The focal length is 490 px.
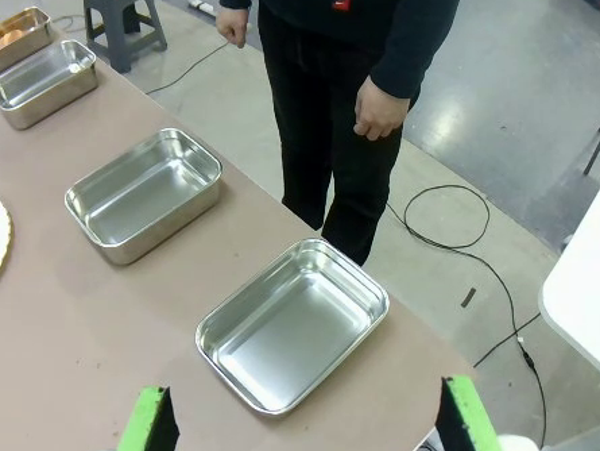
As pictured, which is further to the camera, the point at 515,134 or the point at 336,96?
the point at 515,134

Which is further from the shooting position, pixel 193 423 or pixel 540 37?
pixel 540 37

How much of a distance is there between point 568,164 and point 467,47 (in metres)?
0.916

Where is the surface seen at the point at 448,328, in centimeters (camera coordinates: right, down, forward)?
(47.8, 32.5, 149.3)

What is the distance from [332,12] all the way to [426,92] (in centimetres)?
159.7

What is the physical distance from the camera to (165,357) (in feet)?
1.654

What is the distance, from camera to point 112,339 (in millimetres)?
513

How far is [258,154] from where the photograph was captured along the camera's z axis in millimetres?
1927

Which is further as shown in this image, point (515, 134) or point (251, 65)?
point (251, 65)

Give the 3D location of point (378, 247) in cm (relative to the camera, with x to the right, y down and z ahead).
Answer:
(27.1, 7.5, 167.4)

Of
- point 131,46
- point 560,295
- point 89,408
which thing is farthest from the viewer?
point 131,46

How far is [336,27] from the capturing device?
2.558 ft

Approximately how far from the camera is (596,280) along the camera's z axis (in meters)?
0.590

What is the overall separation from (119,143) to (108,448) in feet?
1.468

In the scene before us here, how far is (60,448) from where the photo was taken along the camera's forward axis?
0.432 metres

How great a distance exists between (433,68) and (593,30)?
1.639 m

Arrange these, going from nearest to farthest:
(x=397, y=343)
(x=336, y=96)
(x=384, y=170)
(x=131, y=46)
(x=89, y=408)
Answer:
(x=89, y=408)
(x=397, y=343)
(x=336, y=96)
(x=384, y=170)
(x=131, y=46)

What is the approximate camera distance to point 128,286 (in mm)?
555

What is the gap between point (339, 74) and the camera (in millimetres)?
888

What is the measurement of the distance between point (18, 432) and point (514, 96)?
2.462 meters

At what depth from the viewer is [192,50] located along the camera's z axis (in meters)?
2.364

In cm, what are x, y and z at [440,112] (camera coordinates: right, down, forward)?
(64.1, -52.0, 213.9)

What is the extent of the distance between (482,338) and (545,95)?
151.2cm
